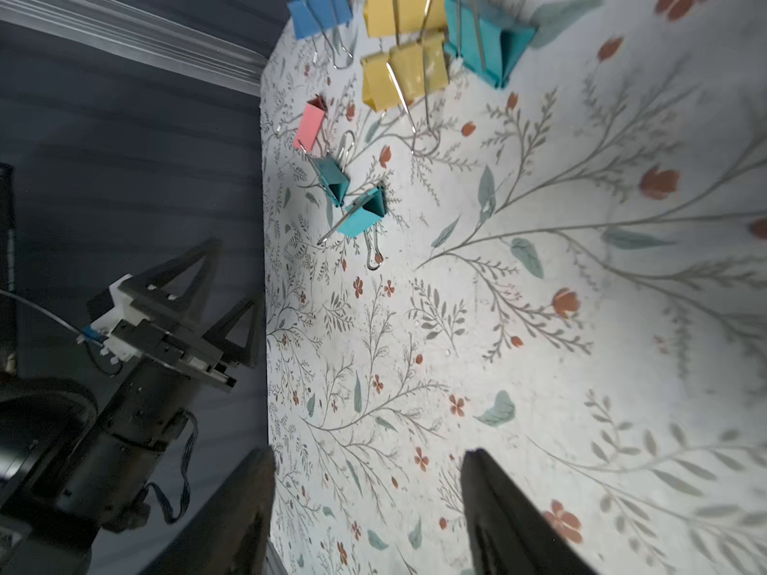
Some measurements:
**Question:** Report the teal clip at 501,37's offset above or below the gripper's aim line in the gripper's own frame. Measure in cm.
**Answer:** Move the gripper 11.9 cm up.

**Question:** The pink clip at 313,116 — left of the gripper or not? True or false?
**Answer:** true

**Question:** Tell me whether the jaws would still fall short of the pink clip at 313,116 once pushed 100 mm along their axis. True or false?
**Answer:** true

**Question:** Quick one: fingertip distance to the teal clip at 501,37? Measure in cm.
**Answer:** Around 19.3 cm, I'd say.

